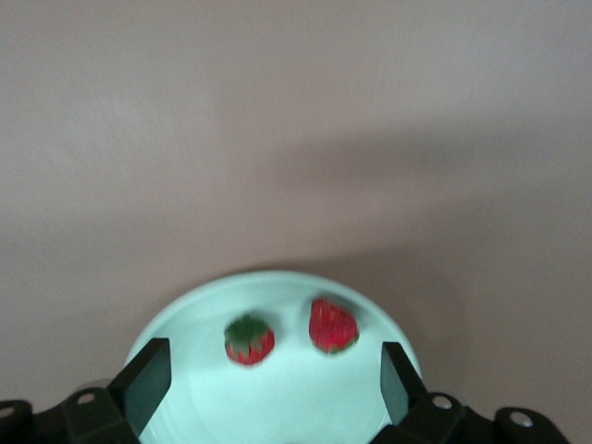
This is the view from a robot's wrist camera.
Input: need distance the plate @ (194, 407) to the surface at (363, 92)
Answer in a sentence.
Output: The Euclidean distance from the plate @ (194, 407) to the surface at (363, 92) measures 244 mm.
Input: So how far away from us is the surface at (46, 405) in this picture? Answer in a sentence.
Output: Seen from the camera, the surface at (46, 405) lies at a depth of 255 mm.
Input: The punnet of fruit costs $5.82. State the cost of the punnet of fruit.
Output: $5.82
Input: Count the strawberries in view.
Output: Two strawberries
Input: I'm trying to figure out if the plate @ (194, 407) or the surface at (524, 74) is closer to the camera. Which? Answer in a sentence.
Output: Weighing the plate @ (194, 407) against the surface at (524, 74) for camera distance, the nearer is the surface at (524, 74).
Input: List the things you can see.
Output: There are red strawberries, a pale mint-green plate, a plain greyish-beige surface and a pair of black gripper fingers.
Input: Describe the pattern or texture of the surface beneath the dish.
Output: It looks plain and smooth, with soft shadows and a faint sheen.
